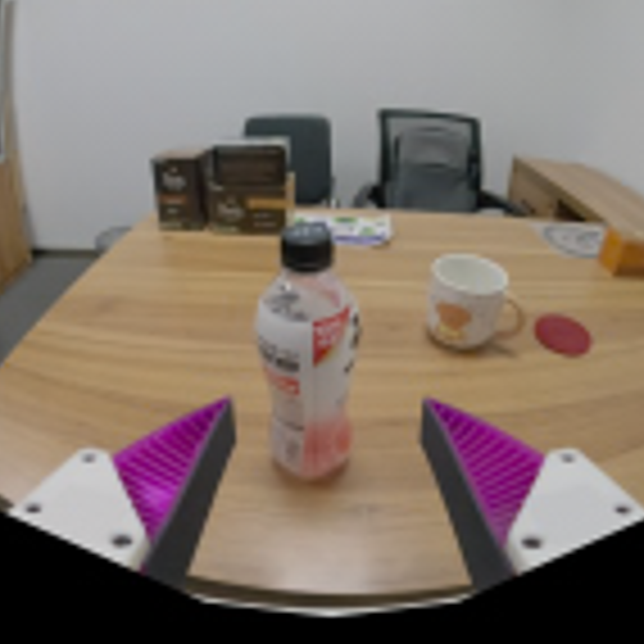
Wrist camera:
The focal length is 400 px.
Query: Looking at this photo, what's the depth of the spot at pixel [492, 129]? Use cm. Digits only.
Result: 165.1
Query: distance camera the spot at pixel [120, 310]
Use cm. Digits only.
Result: 50.8
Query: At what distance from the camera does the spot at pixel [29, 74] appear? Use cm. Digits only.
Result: 145.7
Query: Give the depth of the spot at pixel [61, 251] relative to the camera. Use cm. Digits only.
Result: 211.6
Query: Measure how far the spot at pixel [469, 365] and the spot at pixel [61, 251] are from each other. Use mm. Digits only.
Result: 2534
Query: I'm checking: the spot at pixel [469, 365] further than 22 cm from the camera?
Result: yes
